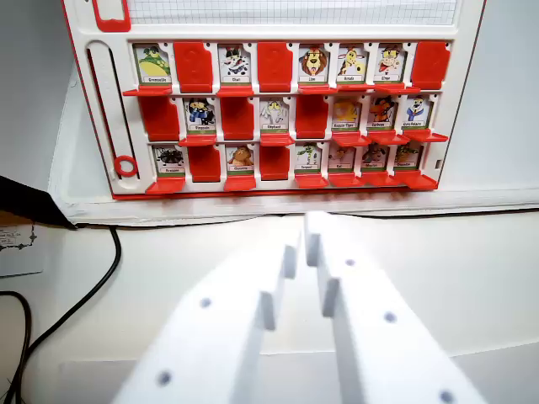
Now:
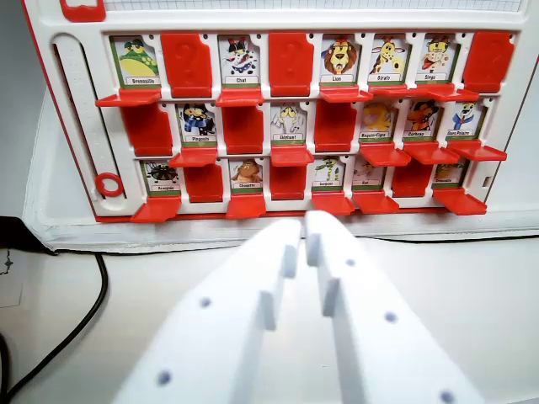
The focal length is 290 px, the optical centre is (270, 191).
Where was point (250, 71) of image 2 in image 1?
[243, 72]
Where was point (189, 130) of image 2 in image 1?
[193, 120]
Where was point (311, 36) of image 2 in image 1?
[290, 45]
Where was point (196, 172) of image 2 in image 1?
[198, 156]
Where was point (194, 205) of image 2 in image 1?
[196, 184]
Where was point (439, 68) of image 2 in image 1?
[392, 71]
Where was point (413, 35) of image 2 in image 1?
[369, 45]
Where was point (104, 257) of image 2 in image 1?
[118, 230]
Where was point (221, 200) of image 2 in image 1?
[218, 180]
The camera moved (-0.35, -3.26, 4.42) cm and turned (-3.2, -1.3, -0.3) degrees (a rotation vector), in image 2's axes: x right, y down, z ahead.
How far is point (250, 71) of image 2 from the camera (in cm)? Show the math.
Match in image 1: (243, 72)
Lens distortion: small
Without the rotation = (243, 72) rotated by (3.2, 1.3, 0.3) degrees = (250, 53)
Shift in y = 53 − 71 = -18 px
Pixels from centre = 53 − 191 = -138 px
Depth = (focal length × move down − pixels from centre × move ahead) / shift = (290 × (-3.26) − (-138) × 4.42) / (-18) = (-945.4 − (-609.96)) / (-18) = -335.44 / (-18) = 18.6 cm
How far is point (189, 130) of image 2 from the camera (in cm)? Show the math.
Match in image 1: (193, 120)
Lens distortion: small
Without the rotation = (193, 120) rotated by (3.2, 1.3, 0.3) degrees = (199, 103)
Shift in y = 103 − 130 = -27 px
Pixels from centre = 103 − 191 = -88 px
Depth = (focal length × move down − pixels from centre × move ahead) / shift = (290 × (-3.26) − (-88) × 4.42) / (-27) = (-945.4 − (-388.96)) / (-27) = -556.44 / (-27) = 20.6 cm
